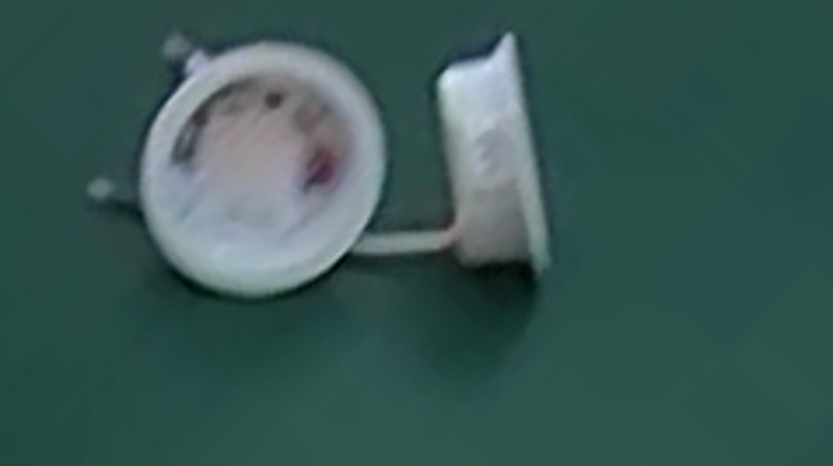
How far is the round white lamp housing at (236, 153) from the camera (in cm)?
69.2
